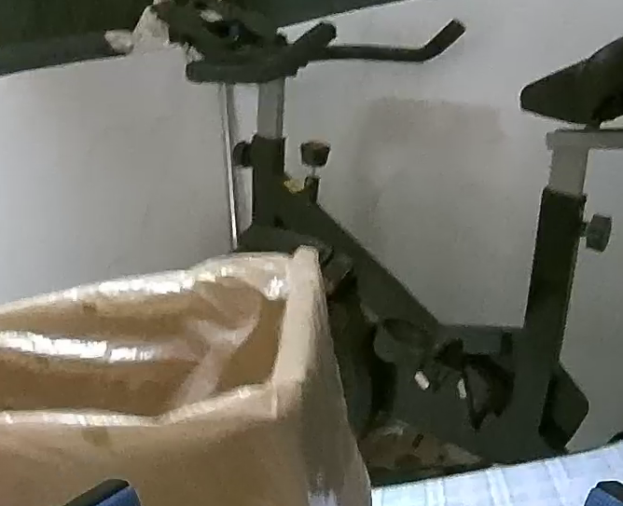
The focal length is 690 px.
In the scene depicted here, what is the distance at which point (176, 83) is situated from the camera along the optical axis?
1668 millimetres

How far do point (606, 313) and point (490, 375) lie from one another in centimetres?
27.4

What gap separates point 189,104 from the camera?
1700 millimetres

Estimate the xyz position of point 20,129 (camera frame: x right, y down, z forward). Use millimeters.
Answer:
(-615, -269, 1373)

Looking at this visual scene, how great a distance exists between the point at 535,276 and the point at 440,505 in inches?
23.43

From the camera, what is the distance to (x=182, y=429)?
23.4 cm

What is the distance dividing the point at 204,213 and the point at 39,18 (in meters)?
0.642

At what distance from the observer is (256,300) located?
43.3 centimetres

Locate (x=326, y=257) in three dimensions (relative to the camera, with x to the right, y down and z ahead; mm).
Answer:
(28, 8, 1300)

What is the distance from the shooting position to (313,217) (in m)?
1.317

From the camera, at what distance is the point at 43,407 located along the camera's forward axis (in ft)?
1.508

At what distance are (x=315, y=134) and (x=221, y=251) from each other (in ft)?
1.236

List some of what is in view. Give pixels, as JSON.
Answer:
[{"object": "black exercise bike", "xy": [404, 302]}]

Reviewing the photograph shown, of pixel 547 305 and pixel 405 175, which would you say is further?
pixel 405 175

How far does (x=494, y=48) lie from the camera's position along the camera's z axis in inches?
50.27

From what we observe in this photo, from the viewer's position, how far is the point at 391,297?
4.098 feet

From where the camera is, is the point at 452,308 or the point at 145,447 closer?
the point at 145,447

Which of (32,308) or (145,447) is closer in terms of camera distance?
(145,447)
